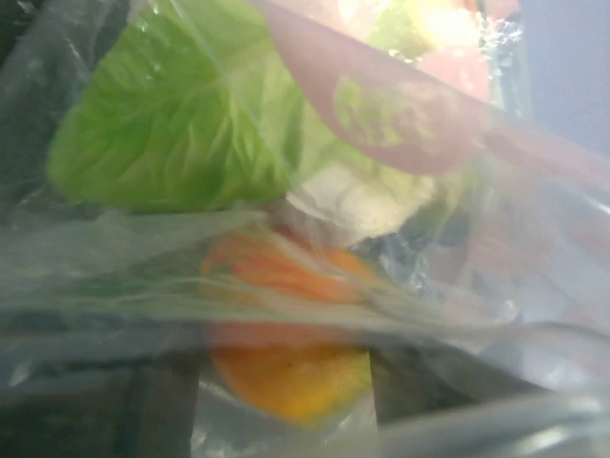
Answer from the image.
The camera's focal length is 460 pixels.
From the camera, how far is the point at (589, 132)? 43.2 centimetres
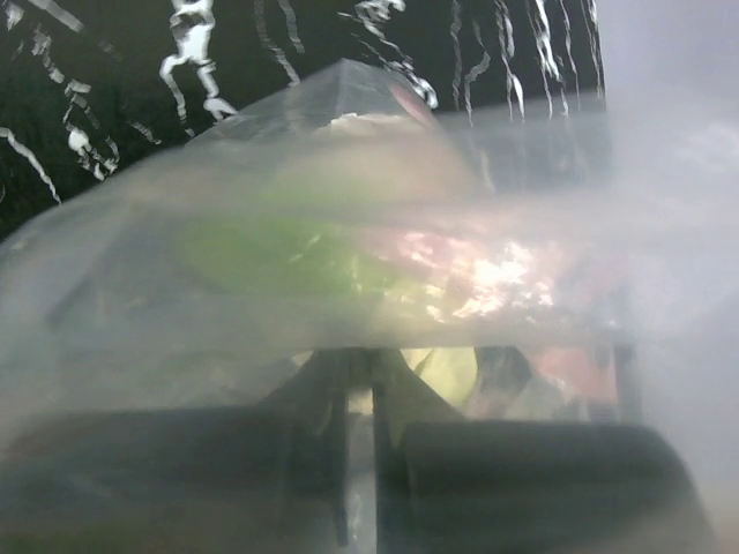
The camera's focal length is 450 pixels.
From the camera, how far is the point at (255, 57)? 20.5 centimetres
